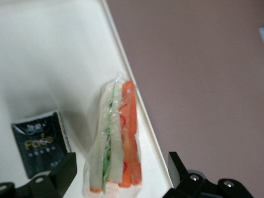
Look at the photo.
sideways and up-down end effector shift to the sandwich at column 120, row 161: 0.5 cm to the left and 2.0 cm down
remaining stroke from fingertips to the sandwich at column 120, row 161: 2.3 cm
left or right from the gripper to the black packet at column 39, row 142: left
